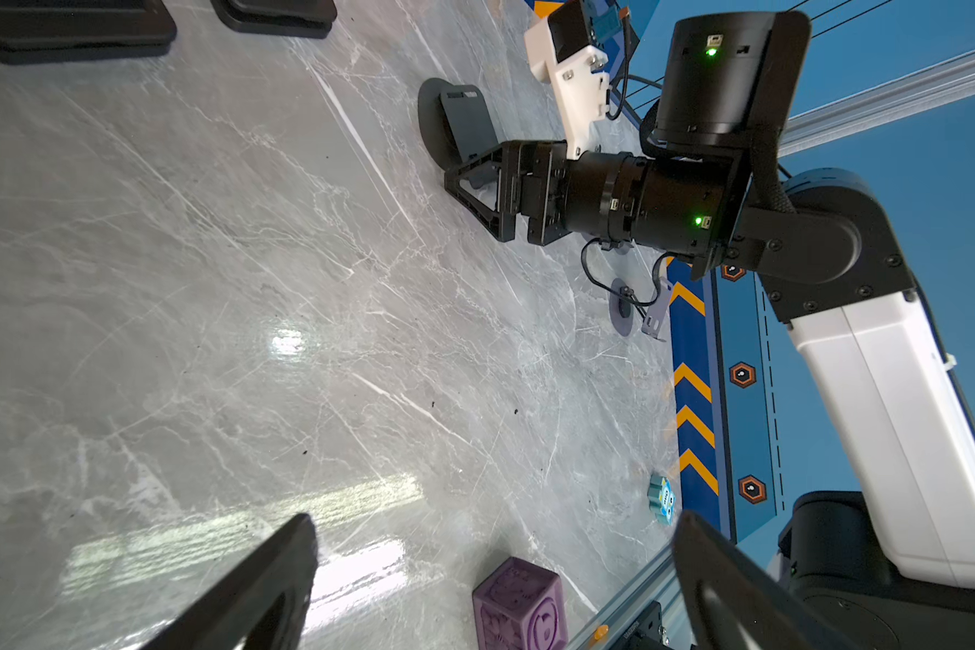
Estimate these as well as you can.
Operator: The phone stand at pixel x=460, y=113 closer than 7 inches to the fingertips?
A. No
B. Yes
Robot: A
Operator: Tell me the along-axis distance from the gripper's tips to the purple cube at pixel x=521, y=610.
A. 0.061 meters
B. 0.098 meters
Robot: B
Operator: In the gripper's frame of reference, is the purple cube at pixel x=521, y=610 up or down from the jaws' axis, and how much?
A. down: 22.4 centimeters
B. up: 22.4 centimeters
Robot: A
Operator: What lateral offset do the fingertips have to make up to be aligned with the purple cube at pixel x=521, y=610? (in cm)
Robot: right: 1.9 centimeters
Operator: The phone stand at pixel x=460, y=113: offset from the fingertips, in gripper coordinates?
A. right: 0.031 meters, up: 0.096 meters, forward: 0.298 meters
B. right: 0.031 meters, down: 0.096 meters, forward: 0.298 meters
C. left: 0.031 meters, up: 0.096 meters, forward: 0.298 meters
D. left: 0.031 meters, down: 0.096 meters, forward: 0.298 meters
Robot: C
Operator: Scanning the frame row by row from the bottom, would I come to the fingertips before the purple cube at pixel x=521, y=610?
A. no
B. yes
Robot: A
